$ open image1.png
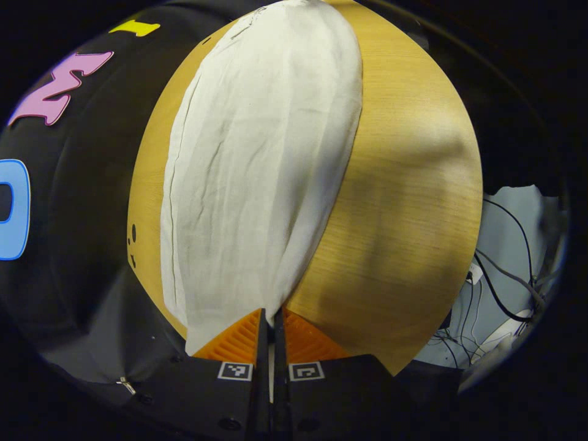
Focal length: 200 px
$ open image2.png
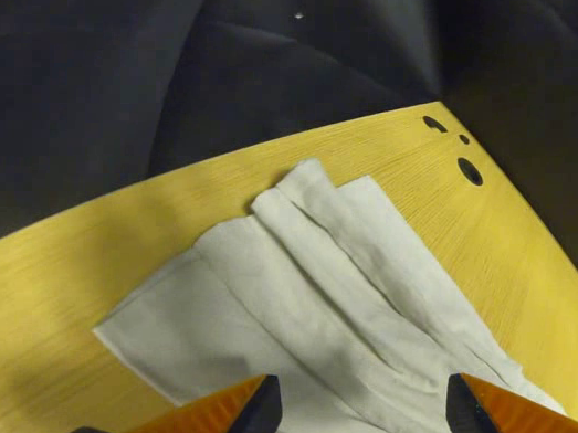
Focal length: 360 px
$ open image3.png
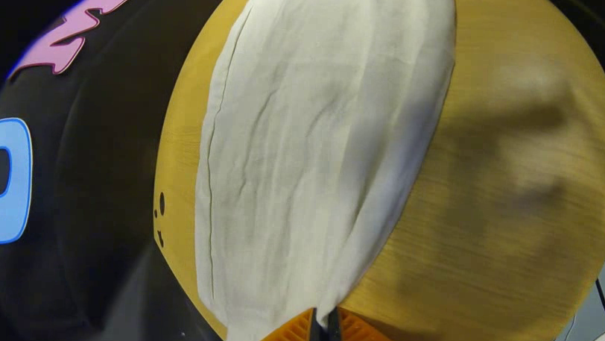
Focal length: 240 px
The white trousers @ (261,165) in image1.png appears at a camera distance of 17 centimeters.
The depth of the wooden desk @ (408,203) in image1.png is 10 centimeters.
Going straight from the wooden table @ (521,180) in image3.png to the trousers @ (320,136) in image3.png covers 13 centimeters.
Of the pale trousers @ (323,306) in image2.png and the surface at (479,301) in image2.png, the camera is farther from the surface at (479,301) in image2.png.
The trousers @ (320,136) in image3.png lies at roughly 17 centimeters from the camera.
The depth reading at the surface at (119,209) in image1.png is 45 centimeters.
